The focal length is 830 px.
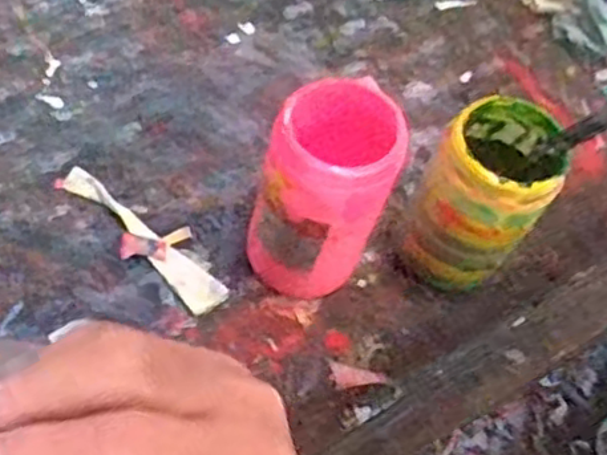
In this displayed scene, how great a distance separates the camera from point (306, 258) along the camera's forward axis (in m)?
0.668

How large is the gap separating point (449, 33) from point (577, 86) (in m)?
0.142

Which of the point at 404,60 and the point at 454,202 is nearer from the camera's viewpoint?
the point at 454,202

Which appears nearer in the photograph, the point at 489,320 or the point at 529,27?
the point at 489,320

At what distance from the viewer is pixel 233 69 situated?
875 mm

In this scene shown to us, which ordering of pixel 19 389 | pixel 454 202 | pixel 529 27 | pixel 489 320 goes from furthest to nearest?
pixel 529 27 > pixel 489 320 > pixel 454 202 > pixel 19 389

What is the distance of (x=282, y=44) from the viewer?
908 mm

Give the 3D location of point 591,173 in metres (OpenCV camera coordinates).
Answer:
(0.274, -0.049, 0.870)

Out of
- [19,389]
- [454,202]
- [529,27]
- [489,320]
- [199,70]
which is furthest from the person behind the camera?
[529,27]

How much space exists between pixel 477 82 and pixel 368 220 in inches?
12.92

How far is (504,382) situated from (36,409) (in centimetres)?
54.1

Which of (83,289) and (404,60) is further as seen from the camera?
(404,60)

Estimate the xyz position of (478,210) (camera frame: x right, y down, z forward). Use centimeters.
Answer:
(12.8, -1.1, 65.2)

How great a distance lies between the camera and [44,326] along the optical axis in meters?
0.665

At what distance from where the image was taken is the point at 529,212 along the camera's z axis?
0.655 metres

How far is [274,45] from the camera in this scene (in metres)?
0.908

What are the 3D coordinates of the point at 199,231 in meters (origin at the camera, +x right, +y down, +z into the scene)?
(-0.093, 0.004, 0.741)

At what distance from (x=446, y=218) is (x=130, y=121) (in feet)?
1.045

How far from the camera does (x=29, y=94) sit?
0.806 metres

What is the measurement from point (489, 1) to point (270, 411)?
816 millimetres

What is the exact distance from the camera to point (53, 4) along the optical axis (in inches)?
34.88

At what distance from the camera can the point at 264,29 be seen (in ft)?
3.011

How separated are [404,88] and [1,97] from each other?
0.405 metres
